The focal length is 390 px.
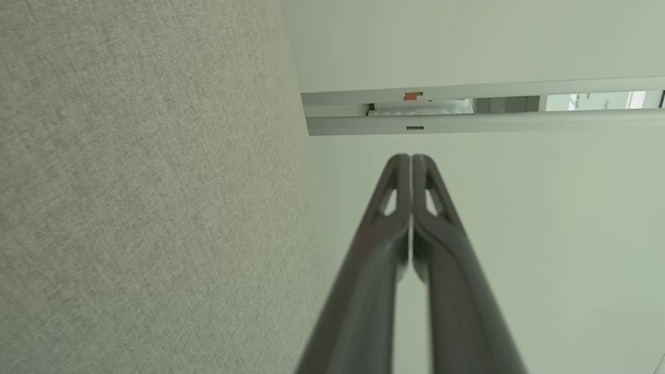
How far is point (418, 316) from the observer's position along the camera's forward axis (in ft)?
3.52

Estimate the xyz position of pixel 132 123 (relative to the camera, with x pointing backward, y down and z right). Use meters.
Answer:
(-0.200, -0.032, -0.096)

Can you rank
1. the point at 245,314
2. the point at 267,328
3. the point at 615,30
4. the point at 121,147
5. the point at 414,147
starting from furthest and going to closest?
the point at 414,147 → the point at 615,30 → the point at 267,328 → the point at 245,314 → the point at 121,147

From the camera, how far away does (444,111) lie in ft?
2.41

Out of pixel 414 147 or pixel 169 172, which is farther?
pixel 414 147

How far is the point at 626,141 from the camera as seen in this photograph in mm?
684

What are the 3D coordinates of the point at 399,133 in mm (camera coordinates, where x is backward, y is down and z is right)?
(-774, -110, 138)

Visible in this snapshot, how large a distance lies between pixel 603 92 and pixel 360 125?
485mm

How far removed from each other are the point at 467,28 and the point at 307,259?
1.587 feet

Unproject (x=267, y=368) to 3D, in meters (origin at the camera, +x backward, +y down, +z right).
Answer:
(-0.346, 0.150, -0.052)

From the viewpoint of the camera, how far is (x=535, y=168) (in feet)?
2.49

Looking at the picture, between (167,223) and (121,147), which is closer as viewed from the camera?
(121,147)

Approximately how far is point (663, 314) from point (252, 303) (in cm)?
119.5

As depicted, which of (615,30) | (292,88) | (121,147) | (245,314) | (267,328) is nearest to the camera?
(121,147)

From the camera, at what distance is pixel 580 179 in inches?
29.68

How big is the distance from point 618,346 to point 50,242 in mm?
1391

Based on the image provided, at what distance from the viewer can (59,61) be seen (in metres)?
0.16

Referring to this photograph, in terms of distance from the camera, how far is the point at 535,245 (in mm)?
884

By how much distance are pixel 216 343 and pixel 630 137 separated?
80.9cm

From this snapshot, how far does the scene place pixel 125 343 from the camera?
0.20m

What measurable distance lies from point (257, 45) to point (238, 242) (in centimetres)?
16.0

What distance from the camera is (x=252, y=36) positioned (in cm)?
31.4

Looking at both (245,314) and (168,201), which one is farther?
(245,314)
